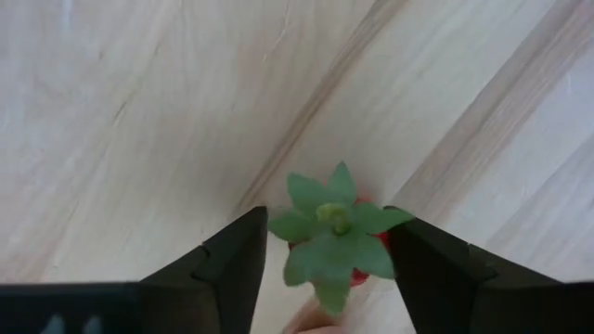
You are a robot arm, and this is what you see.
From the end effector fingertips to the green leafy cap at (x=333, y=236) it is 0.02 metres.
